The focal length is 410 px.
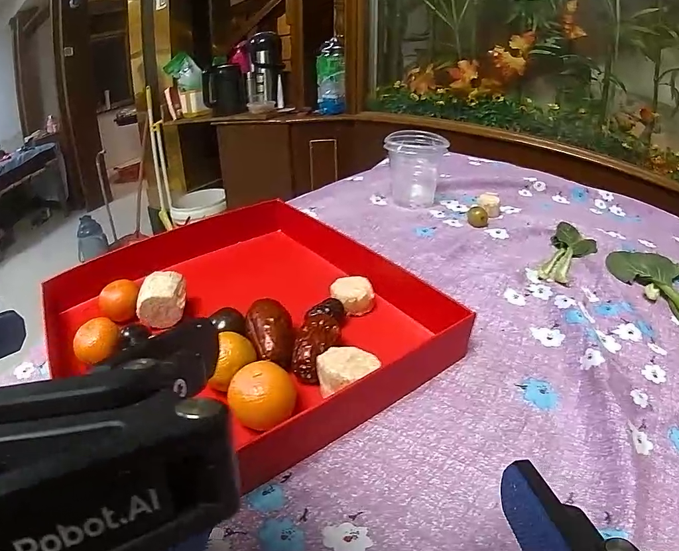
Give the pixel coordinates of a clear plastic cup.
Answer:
(416, 170)

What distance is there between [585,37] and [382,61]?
76.2 cm

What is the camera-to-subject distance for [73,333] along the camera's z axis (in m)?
0.266

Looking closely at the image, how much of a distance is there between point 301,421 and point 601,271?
0.344 meters

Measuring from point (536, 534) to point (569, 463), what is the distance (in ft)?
0.429

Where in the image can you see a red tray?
(421, 329)

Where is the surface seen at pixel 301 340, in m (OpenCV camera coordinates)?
(-0.022, 0.037, 0.231)

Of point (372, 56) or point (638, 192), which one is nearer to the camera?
point (638, 192)

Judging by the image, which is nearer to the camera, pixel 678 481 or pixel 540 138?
pixel 678 481

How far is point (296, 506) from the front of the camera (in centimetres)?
16.2

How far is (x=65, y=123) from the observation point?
2.824 m

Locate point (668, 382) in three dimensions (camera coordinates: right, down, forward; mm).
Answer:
(241, 66, 218)

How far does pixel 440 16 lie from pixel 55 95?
363.7 centimetres

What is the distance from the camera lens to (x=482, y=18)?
1.153m

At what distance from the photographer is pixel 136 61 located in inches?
74.97

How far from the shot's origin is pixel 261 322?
9.33 inches

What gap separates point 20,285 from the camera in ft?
6.867

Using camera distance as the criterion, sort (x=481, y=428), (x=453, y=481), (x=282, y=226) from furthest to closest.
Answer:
(x=282, y=226) → (x=481, y=428) → (x=453, y=481)

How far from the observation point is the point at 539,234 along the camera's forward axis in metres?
0.432
